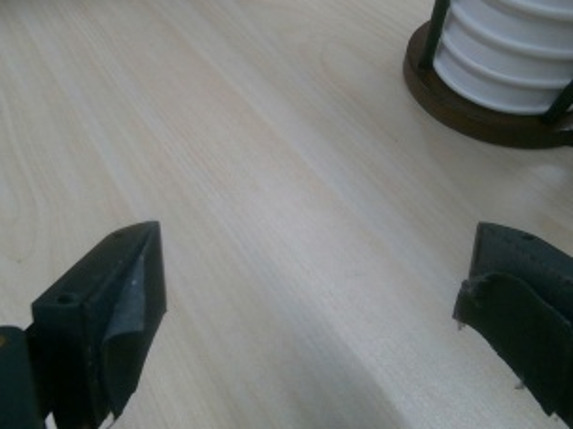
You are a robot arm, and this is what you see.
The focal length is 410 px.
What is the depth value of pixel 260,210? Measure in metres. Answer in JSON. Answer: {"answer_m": 0.18}
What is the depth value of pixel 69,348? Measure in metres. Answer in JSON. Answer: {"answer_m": 0.06}
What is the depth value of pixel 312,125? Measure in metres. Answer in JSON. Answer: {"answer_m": 0.21}
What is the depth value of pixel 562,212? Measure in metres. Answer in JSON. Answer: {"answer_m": 0.18}
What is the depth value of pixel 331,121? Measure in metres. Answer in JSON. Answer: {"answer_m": 0.21}
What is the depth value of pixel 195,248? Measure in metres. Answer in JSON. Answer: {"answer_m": 0.17}
